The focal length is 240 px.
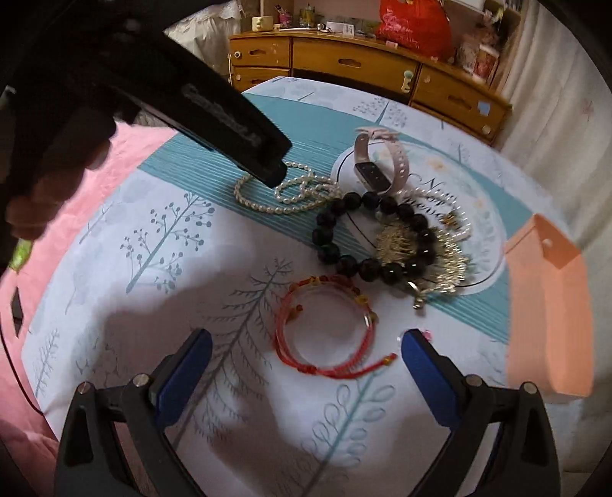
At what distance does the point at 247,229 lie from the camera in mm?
176

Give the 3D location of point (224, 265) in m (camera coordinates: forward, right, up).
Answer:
(0.161, -0.059, -0.002)

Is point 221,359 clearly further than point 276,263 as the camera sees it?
No

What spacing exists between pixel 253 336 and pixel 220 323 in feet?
0.077

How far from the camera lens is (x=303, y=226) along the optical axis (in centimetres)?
18.0

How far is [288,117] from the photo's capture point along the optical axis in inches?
10.57

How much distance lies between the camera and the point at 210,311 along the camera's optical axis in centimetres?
14.4

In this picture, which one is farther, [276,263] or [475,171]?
[475,171]

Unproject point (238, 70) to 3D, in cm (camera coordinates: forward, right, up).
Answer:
(78.6, -32.7, 91.2)

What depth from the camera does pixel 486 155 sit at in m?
0.277

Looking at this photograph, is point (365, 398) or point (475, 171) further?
point (475, 171)

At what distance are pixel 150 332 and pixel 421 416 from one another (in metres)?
0.192

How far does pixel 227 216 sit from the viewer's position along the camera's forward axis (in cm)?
18.2

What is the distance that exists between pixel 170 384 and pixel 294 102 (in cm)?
37.2

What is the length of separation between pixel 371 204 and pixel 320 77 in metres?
0.871

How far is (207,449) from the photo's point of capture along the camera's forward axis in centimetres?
9.9

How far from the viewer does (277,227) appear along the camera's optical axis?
0.586ft

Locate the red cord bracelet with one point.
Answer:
(325, 329)
